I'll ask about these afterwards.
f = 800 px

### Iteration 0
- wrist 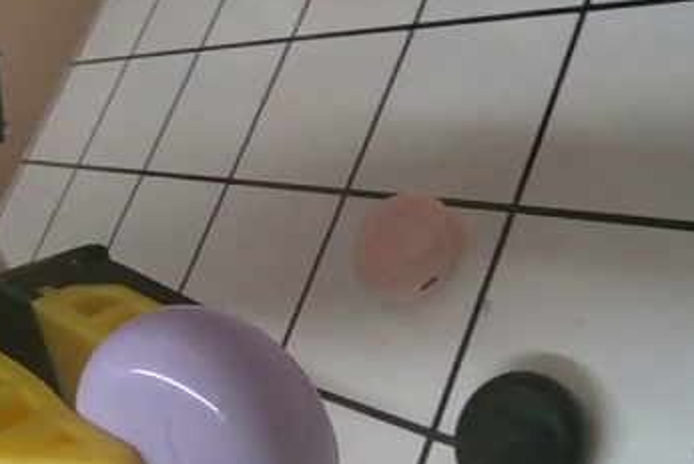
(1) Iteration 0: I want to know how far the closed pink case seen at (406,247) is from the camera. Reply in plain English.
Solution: About 339 millimetres.

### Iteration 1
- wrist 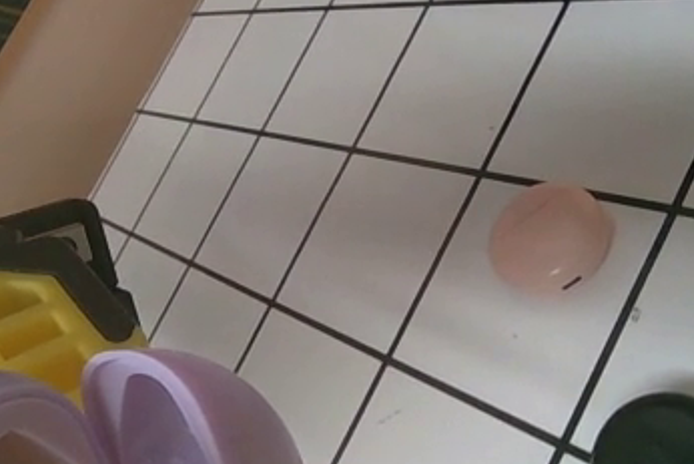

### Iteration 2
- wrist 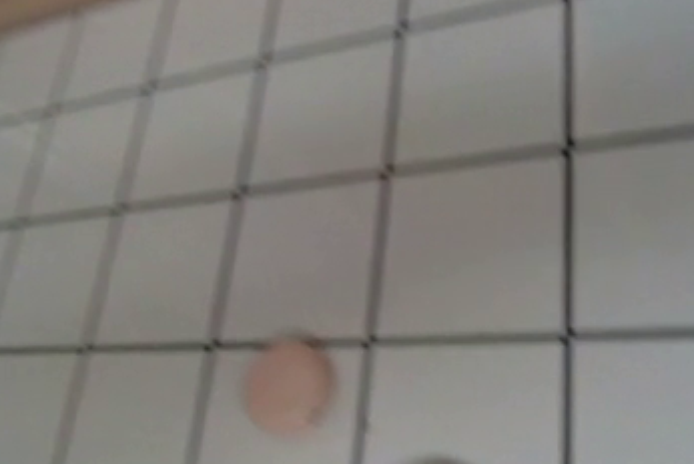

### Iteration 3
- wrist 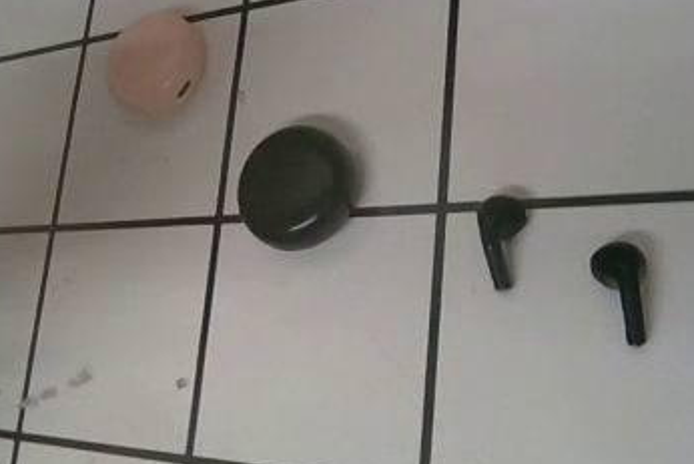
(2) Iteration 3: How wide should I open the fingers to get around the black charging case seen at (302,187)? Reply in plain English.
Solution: Just about 48 millimetres.
